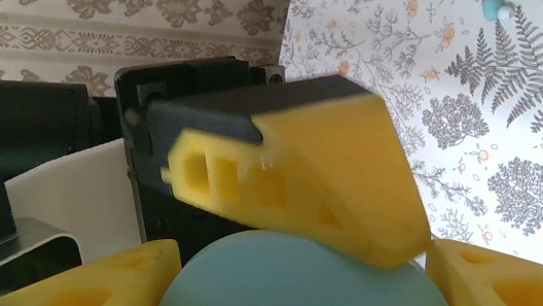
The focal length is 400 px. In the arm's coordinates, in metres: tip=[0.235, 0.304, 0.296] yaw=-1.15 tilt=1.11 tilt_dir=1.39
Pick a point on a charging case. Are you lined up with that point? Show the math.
Charging case: at (295, 302)
Spot straight below the gripper: right of the image
Gap right in the image ~ 0.015 m (measured parallel to the ground, though from here the point appears left of the landing spot)
Gap up in the image ~ -0.002 m
Image right, in the arm's axes = (cos(yaw), sin(yaw)) = (cos(-1.15), sin(-1.15)) = (0.408, -0.913)
Image up, in the arm's axes = (-sin(yaw), cos(yaw)) = (0.913, 0.408)
Move = gap right * image right + gap up * image up = 0.015 * (0.408, -0.913) + (-0.002) * (0.913, 0.408) = (0.004, -0.015) m
Target = tip + move = (0.235, 0.304) + (0.004, -0.015) = (0.239, 0.289) m
Distance to move = sqrt(0.004**2 + (-0.015)**2) = 0.016 m
Lined up (within 0.02 m)? 0.016 < 0.02, so yes
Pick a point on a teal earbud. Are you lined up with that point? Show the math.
Teal earbud: at (496, 6)
Spot straight below the gripper: right of the image
Gap right in the image ~ -0.115 m
Gap up in the image ~ 0.141 m
Image right, in the arm's axes = (cos(yaw), sin(yaw)) = (cos(-1.15), sin(-1.15)) = (0.408, -0.913)
Image up, in the arm's axes = (-sin(yaw), cos(yaw)) = (0.913, 0.408)
Move = gap right * image right + gap up * image up = -0.115 * (0.408, -0.913) + 0.141 * (0.913, 0.408) = (0.082, 0.163) m
Target = tip + move = (0.235, 0.304) + (0.082, 0.163) = (0.317, 0.467) m
Distance to move = sqrt(0.082**2 + 0.163**2) = 0.182 m
Lined up (within 0.02 m)? 0.182 >= 0.02, so no
